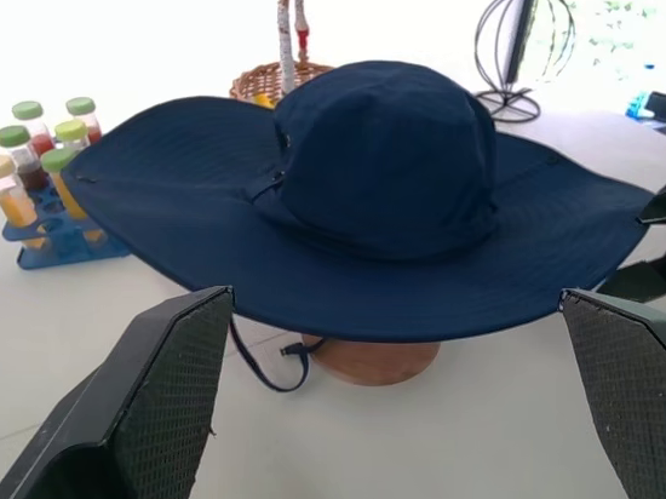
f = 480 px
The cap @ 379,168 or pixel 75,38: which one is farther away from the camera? pixel 75,38
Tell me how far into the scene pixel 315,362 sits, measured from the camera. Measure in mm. 403
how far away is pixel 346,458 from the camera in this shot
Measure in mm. 333
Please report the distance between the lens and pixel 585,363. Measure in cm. 9.3
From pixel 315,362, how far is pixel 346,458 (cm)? 9.1
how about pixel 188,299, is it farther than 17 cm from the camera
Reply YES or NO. NO.
